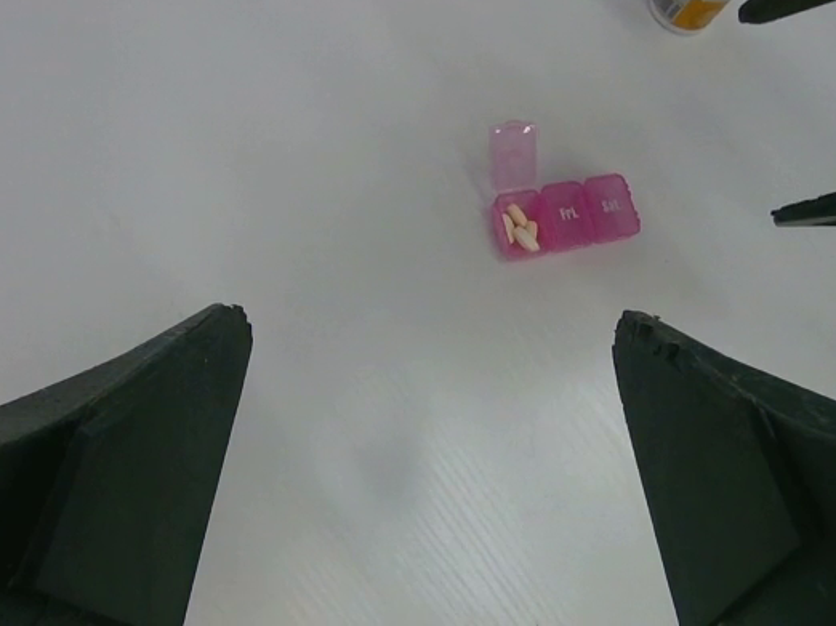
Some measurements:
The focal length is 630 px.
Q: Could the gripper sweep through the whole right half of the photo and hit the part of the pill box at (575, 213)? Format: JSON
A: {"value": "yes"}
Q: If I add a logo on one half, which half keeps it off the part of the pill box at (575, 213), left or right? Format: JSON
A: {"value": "left"}
